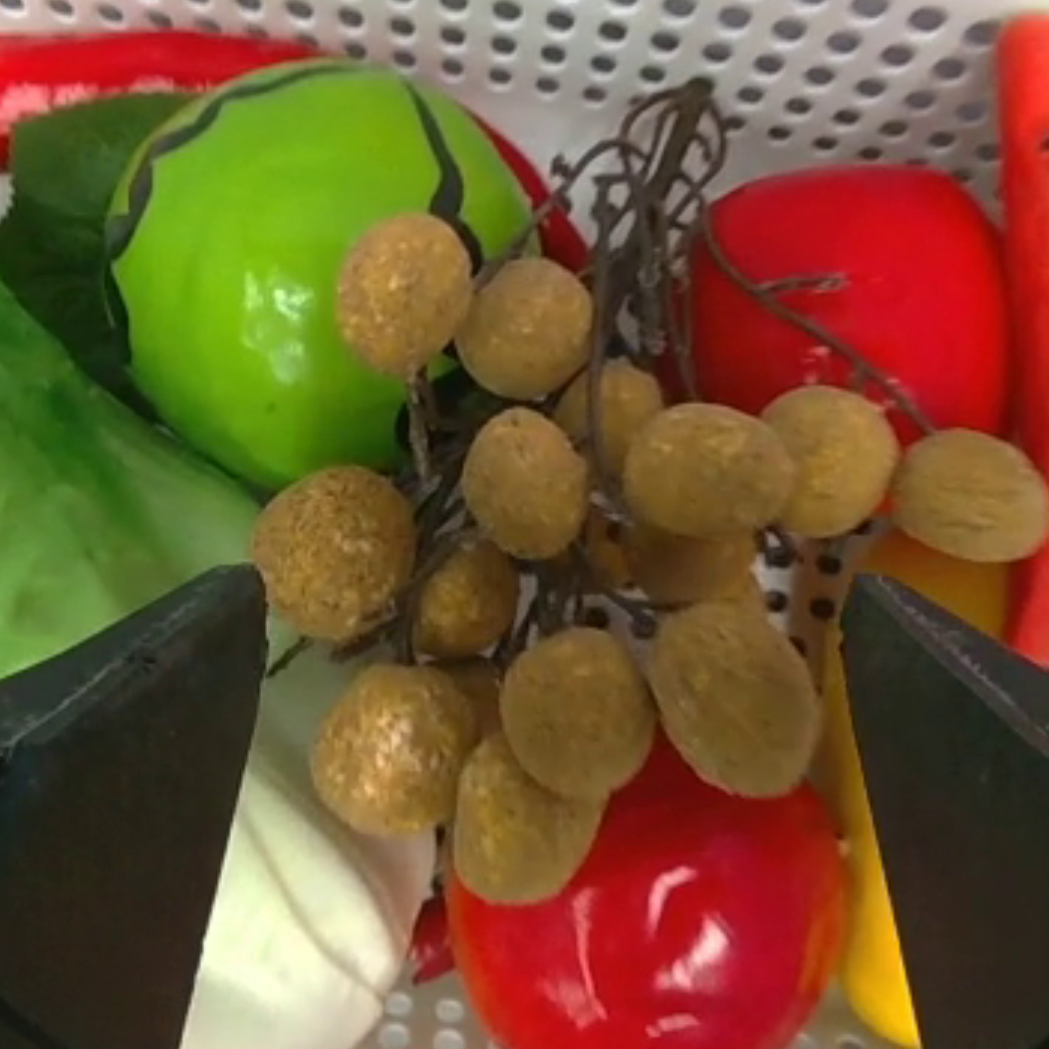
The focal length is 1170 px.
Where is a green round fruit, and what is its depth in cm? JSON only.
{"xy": [243, 207], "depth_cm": 18.8}
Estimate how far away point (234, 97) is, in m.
0.199
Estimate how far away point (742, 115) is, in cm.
26.0
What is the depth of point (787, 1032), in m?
0.205
